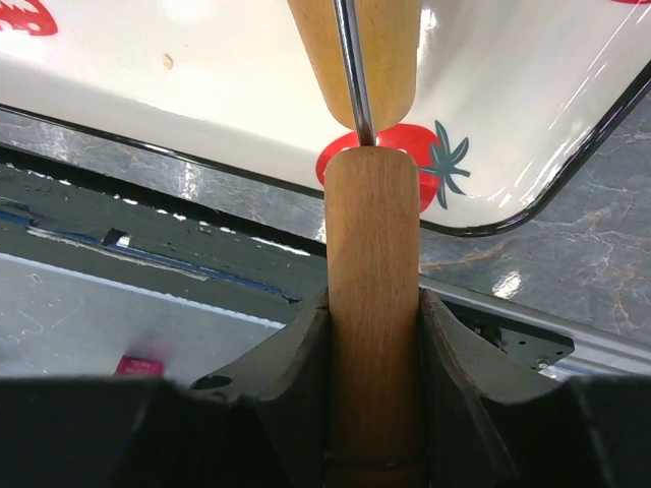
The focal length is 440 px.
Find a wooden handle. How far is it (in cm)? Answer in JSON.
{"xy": [375, 419], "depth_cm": 11.1}
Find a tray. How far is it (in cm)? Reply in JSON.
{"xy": [178, 76], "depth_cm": 21.9}
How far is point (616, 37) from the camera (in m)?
0.184
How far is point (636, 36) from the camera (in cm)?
18.3
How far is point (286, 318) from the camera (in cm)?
40.3
